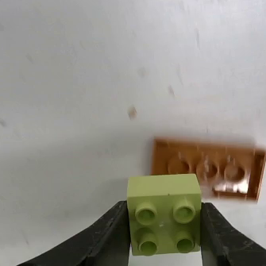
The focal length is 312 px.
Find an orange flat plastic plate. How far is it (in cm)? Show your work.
Location: (210, 169)
Edge pixels: (152, 164), (262, 174)
Size in the image = sqrt((262 - 152)**2 + (174 - 164)**2) = 110 px
Actual size ~ 6.4 cm
Depth = focal length * actual size / size in the image = 312 * 6.4 / 110 = 18.2 cm
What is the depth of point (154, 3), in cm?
15.9
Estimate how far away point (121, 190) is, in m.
0.185
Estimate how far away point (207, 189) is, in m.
0.182
